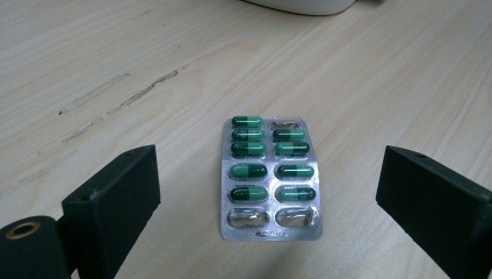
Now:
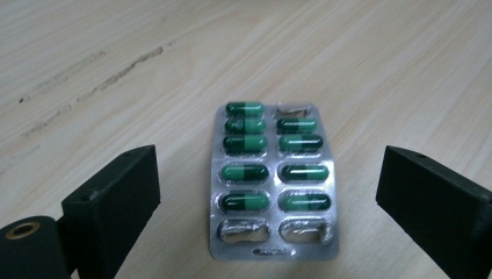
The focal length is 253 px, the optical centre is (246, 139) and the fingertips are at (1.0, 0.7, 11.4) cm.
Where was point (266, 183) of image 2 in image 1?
[265, 179]
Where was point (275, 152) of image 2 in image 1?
[272, 156]
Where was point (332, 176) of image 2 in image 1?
[316, 174]
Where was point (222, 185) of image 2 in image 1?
[230, 181]
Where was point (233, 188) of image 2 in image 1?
[239, 184]
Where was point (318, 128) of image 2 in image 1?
[306, 137]
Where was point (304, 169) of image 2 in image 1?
[295, 168]
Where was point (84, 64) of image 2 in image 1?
[112, 83]
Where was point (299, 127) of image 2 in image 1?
[291, 136]
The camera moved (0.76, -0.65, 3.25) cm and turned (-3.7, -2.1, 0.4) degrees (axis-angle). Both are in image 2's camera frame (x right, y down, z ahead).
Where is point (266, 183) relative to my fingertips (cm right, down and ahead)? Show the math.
Match in image 1: (265, 179)
Lens distortion: small
Corrected for the turn = (265, 179) rotated by (3.7, 2.1, -0.4) degrees = (274, 162)
Disparity in y = 162 − 183 = -21 px
Pixels from centre = 162 − 139 = 23 px
Depth = (focal length × move down − pixels from centre × move ahead) / disparity = (253 × (-0.65) − 23 × 3.25) / (-21) = (-164.45 − 74.75) / (-21) = -239.2 / (-21) = 11.4 cm
Right of the camera = (x − centre x) × depth / focal length = (266 − 246) × 11.4 / 253 = 0.9 cm
Down from the camera = (y − centre y) × depth / focal length = (183 − 139) × 11.4 / 253 = 2.0 cm
From the fingertips = (right, down, depth) − fingertips = (0.9, 2.0, 11.4) − (1.0, 0.7, 11.4) = (-0.1, 1.3, 0.0) cm
Between the fingers? maybe
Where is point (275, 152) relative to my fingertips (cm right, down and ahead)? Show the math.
Match in image 1: (272, 156)
Lens distortion: small
Corrected for the turn = (272, 156) rotated by (3.7, 2.1, -0.4) degrees = (281, 139)
Disparity in y = 139 − 152 = -13 px
Pixels from centre = 139 − 139 = 0 px
Depth = (focal length × move down − pixels from centre × move ahead) / disparity = (253 × (-0.65) − 0 × 3.25) / (-13) = (-164.45 − 0) / (-13) = -164.45 / (-13) = 12.6 cm
Right of the camera = (x − centre x) × depth / focal length = (275 − 246) × 12.6 / 253 = 1.4 cm
Down from the camera = (y − centre y) × depth / focal length = (152 − 139) × 12.6 / 253 = 0.6 cm
From the fingertips = (right, down, depth) − fingertips = (1.4, 0.6, 12.6) − (1.0, 0.7, 11.4) = (0.4, -0.1, 1.2) cm
Between the fingers? maybe
